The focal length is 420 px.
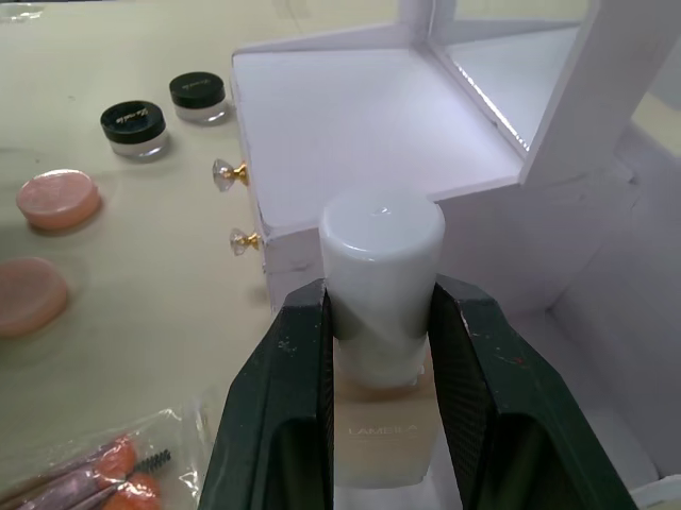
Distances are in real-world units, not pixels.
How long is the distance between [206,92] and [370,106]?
23.5 centimetres

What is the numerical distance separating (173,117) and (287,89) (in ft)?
0.726

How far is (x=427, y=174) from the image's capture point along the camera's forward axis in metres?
0.179

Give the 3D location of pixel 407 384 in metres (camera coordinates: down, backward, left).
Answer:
(0.032, -0.102, -0.017)

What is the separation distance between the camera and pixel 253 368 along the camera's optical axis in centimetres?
6.7

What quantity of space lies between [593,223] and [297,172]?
13.5 centimetres

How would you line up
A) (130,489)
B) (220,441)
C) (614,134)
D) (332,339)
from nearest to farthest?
(220,441) < (332,339) < (614,134) < (130,489)

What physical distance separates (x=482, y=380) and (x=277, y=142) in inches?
6.09

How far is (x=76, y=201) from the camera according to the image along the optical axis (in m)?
0.303

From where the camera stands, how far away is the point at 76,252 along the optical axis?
0.944 feet

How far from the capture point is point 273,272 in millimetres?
163

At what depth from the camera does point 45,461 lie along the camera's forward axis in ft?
0.662

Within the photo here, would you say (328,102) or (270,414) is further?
(328,102)

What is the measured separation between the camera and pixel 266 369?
0.067m

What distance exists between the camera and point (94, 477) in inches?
7.69

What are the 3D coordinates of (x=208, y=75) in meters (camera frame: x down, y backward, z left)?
(-0.173, -0.406, 0.127)

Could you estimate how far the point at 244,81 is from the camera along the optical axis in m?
0.226

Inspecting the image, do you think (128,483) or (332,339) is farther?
(128,483)

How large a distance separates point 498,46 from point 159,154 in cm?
27.5

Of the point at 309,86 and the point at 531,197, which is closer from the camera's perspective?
the point at 531,197

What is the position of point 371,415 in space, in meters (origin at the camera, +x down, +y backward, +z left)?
(0.040, -0.104, -0.008)

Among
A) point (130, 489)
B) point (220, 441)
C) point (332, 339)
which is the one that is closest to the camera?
point (220, 441)

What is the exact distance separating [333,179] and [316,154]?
0.018 meters
